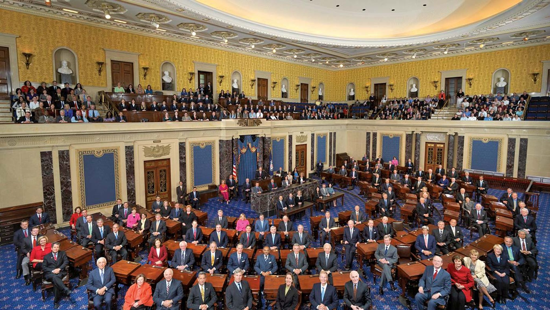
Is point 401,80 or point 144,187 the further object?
point 401,80

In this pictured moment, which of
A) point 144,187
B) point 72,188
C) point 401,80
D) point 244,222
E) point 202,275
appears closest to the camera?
point 202,275

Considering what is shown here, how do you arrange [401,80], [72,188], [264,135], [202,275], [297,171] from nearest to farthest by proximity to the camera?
[202,275], [72,188], [264,135], [297,171], [401,80]

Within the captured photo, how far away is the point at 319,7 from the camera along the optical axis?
16125 millimetres

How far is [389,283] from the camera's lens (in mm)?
7352

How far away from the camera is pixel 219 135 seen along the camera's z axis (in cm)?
1568

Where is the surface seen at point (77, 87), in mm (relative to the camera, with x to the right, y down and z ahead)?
(-8800, -3005, 13656)

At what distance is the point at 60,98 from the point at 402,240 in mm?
13651

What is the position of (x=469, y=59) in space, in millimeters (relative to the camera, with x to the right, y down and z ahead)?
(13283, -6490, 20984)

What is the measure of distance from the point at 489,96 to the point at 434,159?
5.41 m

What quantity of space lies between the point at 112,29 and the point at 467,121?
19.7 m

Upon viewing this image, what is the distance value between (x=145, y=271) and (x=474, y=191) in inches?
563

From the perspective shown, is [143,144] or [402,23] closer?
[143,144]

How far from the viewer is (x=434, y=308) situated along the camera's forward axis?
19.2 ft

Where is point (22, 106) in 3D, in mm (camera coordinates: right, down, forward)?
(-8823, -1705, 10734)

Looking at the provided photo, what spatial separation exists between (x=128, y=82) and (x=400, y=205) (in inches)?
588

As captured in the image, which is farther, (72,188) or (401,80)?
(401,80)

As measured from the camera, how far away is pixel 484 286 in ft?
20.7

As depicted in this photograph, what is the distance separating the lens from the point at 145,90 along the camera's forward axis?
1623 centimetres

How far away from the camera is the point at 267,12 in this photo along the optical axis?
1634 cm

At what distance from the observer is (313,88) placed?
2653 centimetres

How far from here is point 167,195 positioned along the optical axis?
14148 mm

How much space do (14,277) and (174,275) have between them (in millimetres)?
4473
